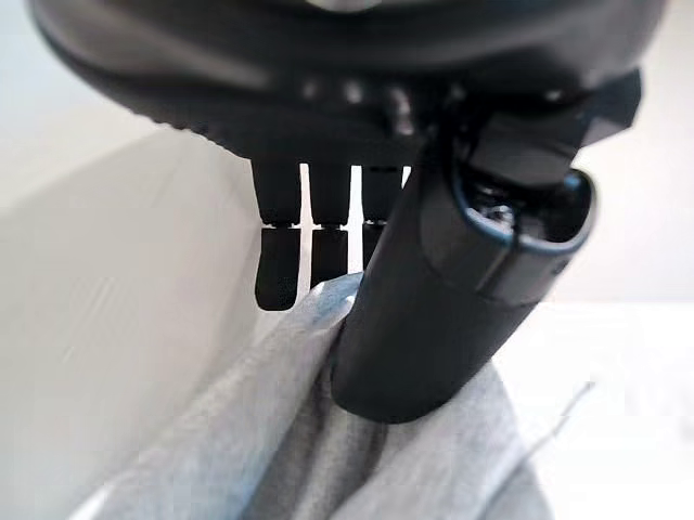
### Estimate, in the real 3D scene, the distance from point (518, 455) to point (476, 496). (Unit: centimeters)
I'd say 1.3 cm.

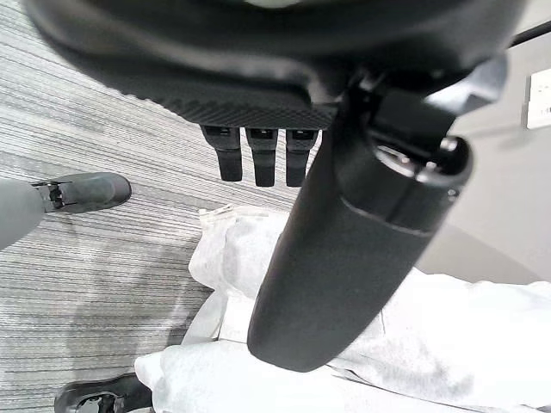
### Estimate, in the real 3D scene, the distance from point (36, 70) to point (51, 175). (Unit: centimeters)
I'd say 19.5 cm.

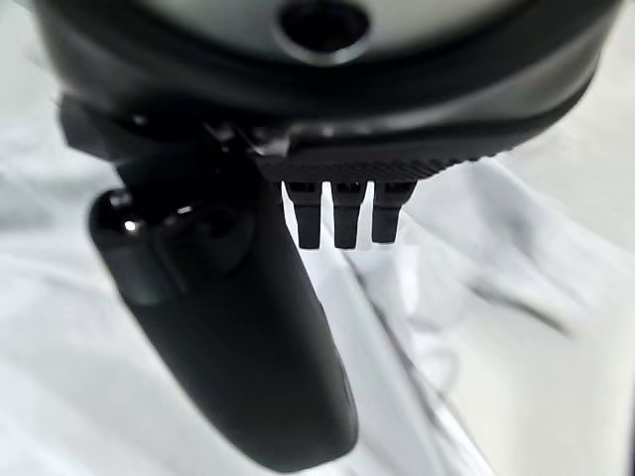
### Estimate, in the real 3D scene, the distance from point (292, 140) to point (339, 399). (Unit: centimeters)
I'd say 6.5 cm.

